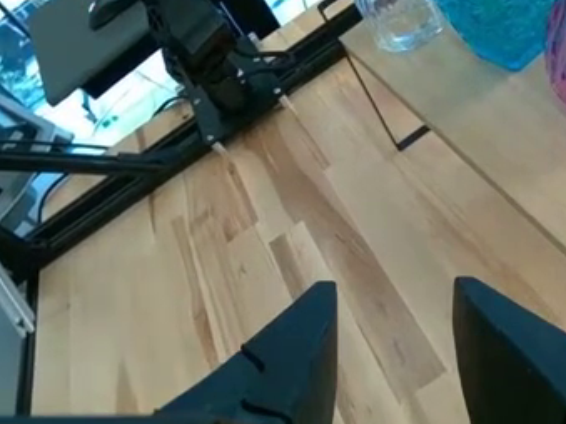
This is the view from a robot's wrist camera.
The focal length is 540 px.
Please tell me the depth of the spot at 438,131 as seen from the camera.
Approximately 33.7 centimeters.
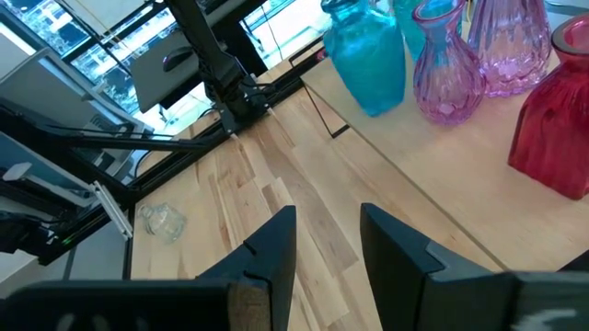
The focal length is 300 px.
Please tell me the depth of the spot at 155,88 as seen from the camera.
Approximately 102.7 centimeters.
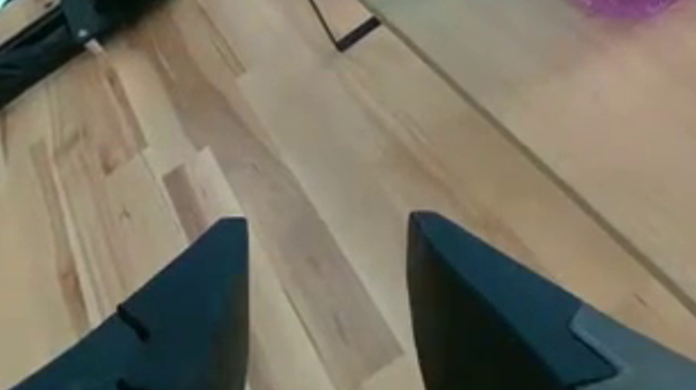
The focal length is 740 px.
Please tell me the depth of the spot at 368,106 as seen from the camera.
Approximately 52.6 centimeters.
